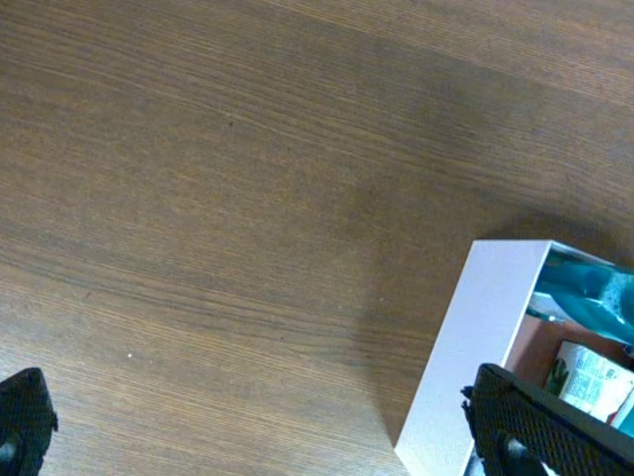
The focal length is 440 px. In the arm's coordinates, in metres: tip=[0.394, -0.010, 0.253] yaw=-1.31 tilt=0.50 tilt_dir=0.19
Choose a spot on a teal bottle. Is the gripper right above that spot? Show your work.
Teal bottle: at (618, 301)
Going straight down, the gripper lands at: (249, 290)
Offset right in the picture ≈ 0.194 m
Offset up in the picture ≈ 0.007 m, after correcting for the viewing angle (in raw pixels, the point is below the landing spot)
Picture right, in the arm's axes = (cos(yaw), sin(yaw)) = (cos(-1.31), sin(-1.31)) = (0.258, -0.966)
Picture up, in the arm's axes = (-sin(yaw), cos(yaw)) = (0.966, 0.258)
Move = offset right × picture right + offset up × picture up = 0.194 × (0.258, -0.966) + 0.007 × (0.966, 0.258) = (0.057, -0.186) m
Goal = tip + move = (0.394, -0.010) + (0.057, -0.186) = (0.451, -0.196) m
Distance to move = √(0.057² + (-0.186)²) = 0.195 m
Lined up (within 0.02 m)? 0.195 ≥ 0.02, so no
